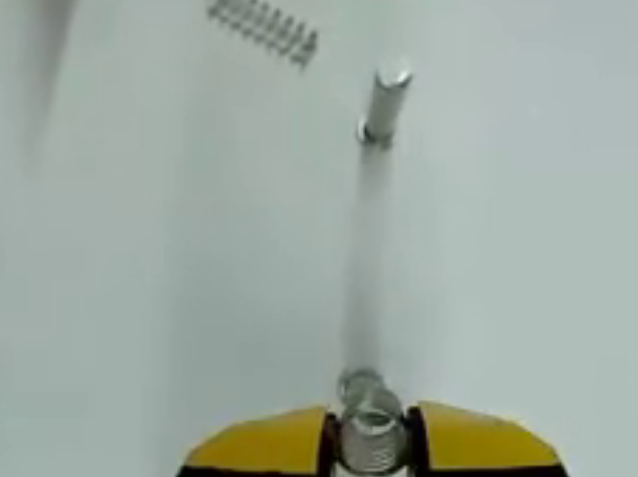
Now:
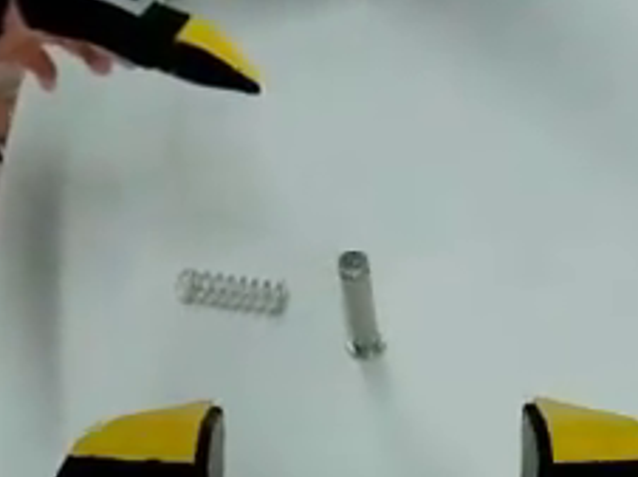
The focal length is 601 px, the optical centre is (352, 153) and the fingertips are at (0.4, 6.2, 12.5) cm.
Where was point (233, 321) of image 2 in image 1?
[253, 52]
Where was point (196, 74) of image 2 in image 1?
out of view
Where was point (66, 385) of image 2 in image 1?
[64, 68]
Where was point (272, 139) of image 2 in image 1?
out of view
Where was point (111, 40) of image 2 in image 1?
out of view
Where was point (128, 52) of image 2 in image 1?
out of view
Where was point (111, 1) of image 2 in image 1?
out of view
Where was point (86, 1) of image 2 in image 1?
out of view
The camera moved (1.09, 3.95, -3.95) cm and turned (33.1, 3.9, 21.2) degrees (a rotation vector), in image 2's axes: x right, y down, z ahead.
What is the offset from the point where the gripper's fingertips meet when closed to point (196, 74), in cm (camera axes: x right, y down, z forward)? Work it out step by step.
Match in image 1: out of view, so can't triangulate
Estimated depth ≈ 28.4 cm
Right of the camera ≈ -7.6 cm
Down from the camera ≈ -3.8 cm
From the fingertips = (right, down, depth) - fingertips = (-7.6, -3.8, 28.4) - (0.4, 6.2, 12.5) = (-8.0, -10.0, 15.9) cm
Is that point where the fingertips would close? no
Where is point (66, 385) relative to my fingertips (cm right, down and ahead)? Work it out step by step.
Match in image 1: (64, 68)
Lens distortion: too large to triangulate
Estimated depth ≈ 24.3 cm
Right of the camera ≈ -13.4 cm
Down from the camera ≈ 10.9 cm
From the fingertips = (right, down, depth) - fingertips = (-13.4, 10.9, 24.3) - (0.4, 6.2, 12.5) = (-13.8, 4.7, 11.8) cm
Is that point where the fingertips would close? no
